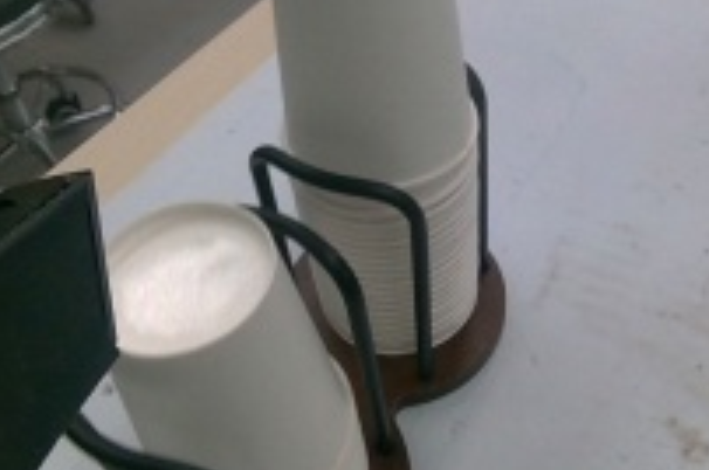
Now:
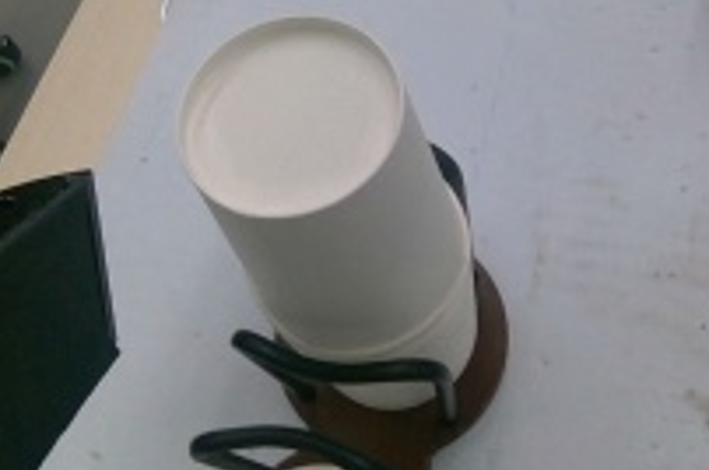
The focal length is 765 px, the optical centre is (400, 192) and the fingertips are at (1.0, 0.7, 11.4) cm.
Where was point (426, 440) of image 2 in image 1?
[397, 387]
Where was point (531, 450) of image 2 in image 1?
[497, 432]
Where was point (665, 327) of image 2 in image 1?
[660, 359]
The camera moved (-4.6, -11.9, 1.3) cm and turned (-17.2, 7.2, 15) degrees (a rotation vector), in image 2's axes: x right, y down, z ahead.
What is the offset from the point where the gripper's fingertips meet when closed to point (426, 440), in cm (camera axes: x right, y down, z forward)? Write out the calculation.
Same point in image 1: (397, 387)
Lens distortion: small
Corrected for the turn = (397, 387) rotated by (17.2, -7.2, -15) degrees = (322, 163)
Disparity in y = 163 - 440 = -277 px
Pixels from centre = 163 - 192 = -29 px
Depth = (focal length · move down - pixels from centre · move ahead) / disparity = (765 · (-11.9) - (-29) · 1.3) / (-277) = (-9103.5 - (-37.7)) / (-277) = -9065.8 / (-277) = 32.7 cm
Right of the camera = (x - centre x) · depth / focal length = (426 - 400) · 32.7 / 765 = 1.1 cm
Down from the camera = (y - centre y) · depth / focal length = (440 - 192) · 32.7 / 765 = 10.6 cm
Offset = (right, down, depth) - fingertips = (1.1, 10.6, 32.7) - (1.0, 0.7, 11.4) = (0.1, 9.9, 21.3) cm
Would closing now pinch that exact spot? no
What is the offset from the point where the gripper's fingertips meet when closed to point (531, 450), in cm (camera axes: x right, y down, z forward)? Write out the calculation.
Same point in image 1: (497, 432)
Lens distortion: small
Corrected for the turn = (497, 432) rotated by (17.2, -7.2, -15) degrees = (425, 177)
Disparity in y = 177 - 450 = -273 px
Pixels from centre = 177 - 192 = -15 px
Depth = (focal length · move down - pixels from centre · move ahead) / disparity = (765 · (-11.9) - (-15) · 1.3) / (-273) = (-9103.5 - (-19.5)) / (-273) = -9084 / (-273) = 33.3 cm
Right of the camera = (x - centre x) · depth / focal length = (531 - 400) · 33.3 / 765 = 5.7 cm
Down from the camera = (y - centre y) · depth / focal length = (450 - 192) · 33.3 / 765 = 11.2 cm
Offset = (right, down, depth) - fingertips = (5.7, 11.2, 33.3) - (1.0, 0.7, 11.4) = (4.7, 10.5, 21.9) cm
Would closing now pinch that exact spot? no
